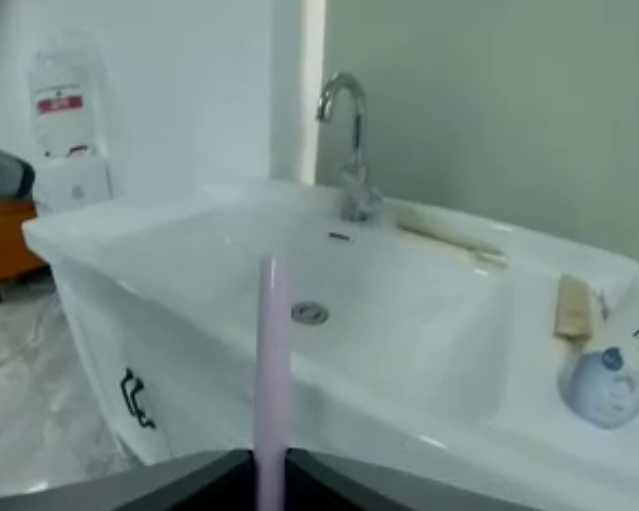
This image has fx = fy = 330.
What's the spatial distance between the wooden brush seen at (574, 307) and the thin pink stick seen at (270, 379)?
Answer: 17.5 in
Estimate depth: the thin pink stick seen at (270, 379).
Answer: I'd estimate 4.2 in.
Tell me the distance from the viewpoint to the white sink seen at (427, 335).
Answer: I'd estimate 20.1 in.
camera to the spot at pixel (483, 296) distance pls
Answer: Maybe 18.9 in.
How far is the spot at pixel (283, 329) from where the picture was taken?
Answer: Approximately 4.3 in.
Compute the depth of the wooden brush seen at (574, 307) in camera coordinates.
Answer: 14.9 in, roughly.
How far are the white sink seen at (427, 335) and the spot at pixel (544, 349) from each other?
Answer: My estimate is 8.4 in.
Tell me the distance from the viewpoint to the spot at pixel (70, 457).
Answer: 29.6 in or so.
